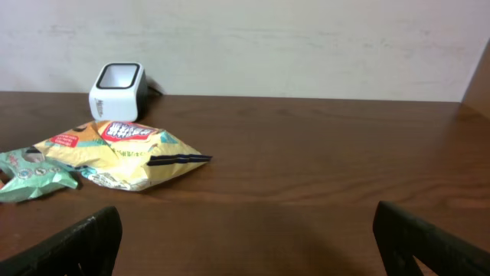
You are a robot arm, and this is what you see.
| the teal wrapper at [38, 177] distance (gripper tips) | 33.7 cm |
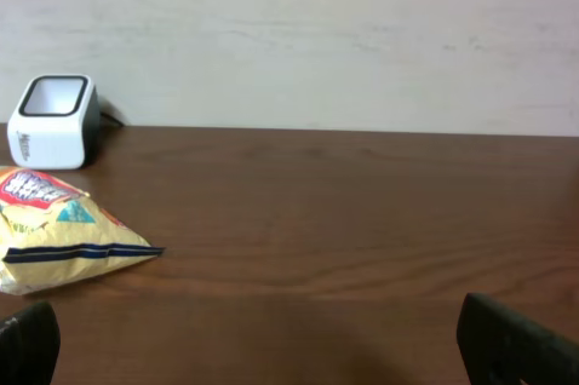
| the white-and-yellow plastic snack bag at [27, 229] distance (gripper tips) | 27.1 cm |
